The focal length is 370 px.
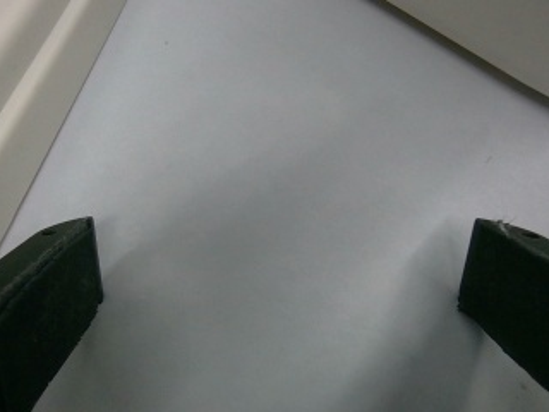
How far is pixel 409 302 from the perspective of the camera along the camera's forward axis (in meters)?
0.103

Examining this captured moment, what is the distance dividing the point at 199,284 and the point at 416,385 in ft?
0.198

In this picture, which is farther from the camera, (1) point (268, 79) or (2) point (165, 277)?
(1) point (268, 79)

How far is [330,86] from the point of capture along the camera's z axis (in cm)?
13.1

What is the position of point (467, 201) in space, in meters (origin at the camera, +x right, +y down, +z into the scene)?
(0.058, -0.001, 0.117)

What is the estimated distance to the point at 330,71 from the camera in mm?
134

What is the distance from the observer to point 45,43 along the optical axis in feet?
0.339

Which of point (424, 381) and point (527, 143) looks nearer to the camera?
point (424, 381)

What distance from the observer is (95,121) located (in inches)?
4.67

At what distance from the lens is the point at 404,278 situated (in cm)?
10.5

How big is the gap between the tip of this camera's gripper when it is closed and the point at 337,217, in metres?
0.018

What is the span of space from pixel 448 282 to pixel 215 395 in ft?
0.227

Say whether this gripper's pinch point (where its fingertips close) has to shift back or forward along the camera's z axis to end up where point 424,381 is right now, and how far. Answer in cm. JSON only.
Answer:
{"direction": "back", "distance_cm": 1.9}

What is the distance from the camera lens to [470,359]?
0.321 feet

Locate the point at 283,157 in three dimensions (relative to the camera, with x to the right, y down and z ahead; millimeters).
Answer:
(3, -15, 119)

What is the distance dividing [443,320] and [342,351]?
29 millimetres

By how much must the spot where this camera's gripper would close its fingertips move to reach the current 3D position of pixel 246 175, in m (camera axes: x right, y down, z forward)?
(-0.010, -0.017, 0.001)

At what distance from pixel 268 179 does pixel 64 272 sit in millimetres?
64

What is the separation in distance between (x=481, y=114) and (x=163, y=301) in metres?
0.119

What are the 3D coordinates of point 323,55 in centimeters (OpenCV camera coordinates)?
(1.7, -5.5, 13.7)

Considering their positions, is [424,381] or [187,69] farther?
[187,69]

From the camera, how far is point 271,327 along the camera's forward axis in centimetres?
9.7

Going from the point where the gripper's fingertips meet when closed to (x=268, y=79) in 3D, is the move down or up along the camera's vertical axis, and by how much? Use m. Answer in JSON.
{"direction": "up", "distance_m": 0.052}

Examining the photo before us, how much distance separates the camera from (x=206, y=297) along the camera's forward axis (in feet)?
0.325

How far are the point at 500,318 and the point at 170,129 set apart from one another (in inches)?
4.00
